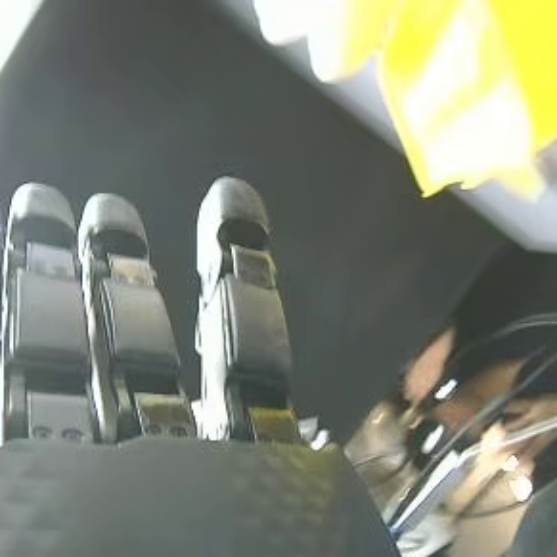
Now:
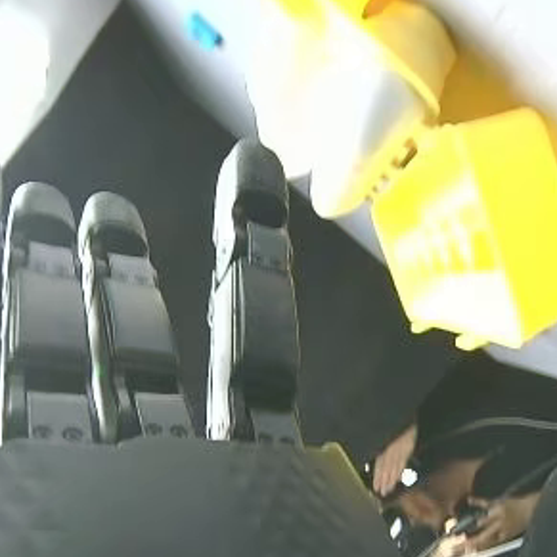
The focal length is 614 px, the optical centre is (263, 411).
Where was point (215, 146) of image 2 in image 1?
[218, 30]
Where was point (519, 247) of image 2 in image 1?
[527, 39]
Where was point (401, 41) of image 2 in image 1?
out of view
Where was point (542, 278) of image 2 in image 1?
[554, 73]
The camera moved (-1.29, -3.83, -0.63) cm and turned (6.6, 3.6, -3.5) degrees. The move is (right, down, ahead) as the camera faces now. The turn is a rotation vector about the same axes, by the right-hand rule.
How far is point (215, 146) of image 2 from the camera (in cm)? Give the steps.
In image 1: (218, 30)
Lens distortion: too large to triangulate
Depth ≈ 74.6 cm
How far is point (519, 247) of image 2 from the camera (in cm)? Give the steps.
In image 1: (527, 39)
Lens distortion: too large to triangulate
Depth ≈ 23.9 cm
